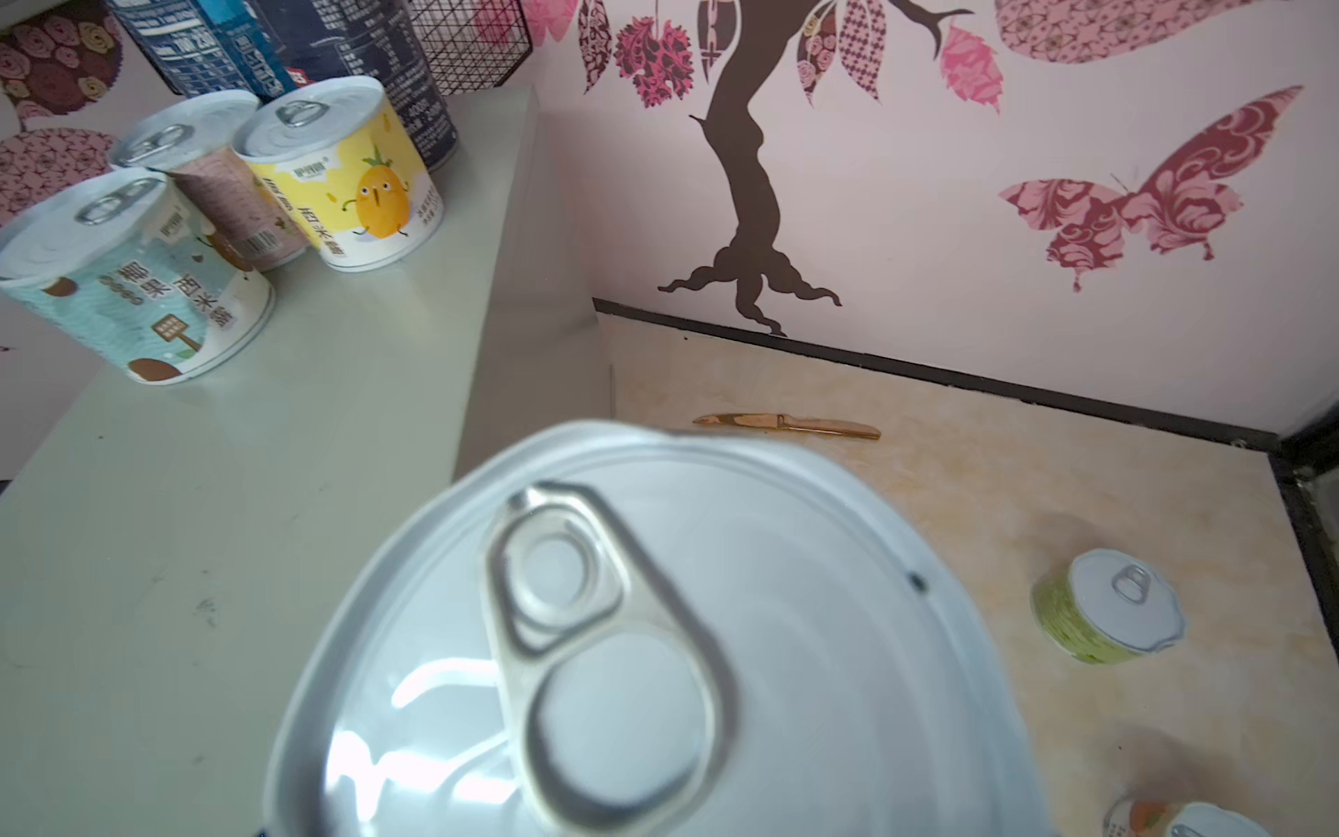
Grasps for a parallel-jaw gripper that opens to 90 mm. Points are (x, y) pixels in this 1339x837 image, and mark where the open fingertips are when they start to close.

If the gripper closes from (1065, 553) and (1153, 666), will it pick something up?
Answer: Yes

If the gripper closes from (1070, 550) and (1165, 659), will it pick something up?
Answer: Yes

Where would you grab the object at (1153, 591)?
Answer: [[1058, 555], [1150, 669]]

